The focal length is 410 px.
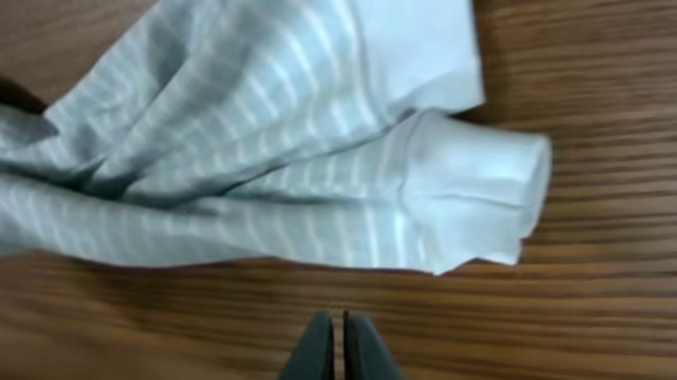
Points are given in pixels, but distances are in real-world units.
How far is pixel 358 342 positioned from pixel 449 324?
4.83 inches

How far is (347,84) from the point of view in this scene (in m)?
0.133

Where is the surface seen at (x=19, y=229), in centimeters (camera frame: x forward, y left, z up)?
(20.8, 16.1, -2.0)

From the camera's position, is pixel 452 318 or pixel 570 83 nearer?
pixel 570 83

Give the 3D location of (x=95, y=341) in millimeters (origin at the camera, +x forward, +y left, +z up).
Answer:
(307, 180, -112)

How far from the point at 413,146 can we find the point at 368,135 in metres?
0.020

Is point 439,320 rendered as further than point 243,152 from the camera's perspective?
Yes

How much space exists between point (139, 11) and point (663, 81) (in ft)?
0.576

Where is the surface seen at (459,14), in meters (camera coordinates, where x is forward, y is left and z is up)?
(0.113, -0.034, 0.050)

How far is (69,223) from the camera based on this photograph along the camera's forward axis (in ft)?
0.619

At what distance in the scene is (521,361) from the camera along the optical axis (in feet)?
0.595

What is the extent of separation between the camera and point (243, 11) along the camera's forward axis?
13.1cm

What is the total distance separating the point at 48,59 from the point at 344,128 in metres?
0.141

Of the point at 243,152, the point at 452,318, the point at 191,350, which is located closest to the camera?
the point at 243,152

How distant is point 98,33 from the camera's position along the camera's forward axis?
6.45 inches

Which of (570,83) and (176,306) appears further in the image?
(176,306)

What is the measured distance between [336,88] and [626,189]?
0.327ft

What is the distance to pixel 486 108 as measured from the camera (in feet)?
0.428

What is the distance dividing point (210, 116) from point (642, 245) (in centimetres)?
16.1

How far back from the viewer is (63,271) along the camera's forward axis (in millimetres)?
270

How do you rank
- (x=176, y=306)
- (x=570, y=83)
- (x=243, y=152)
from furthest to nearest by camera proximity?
(x=176, y=306) → (x=243, y=152) → (x=570, y=83)

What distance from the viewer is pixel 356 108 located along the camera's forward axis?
134 mm

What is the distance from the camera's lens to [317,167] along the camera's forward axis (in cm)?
14.6
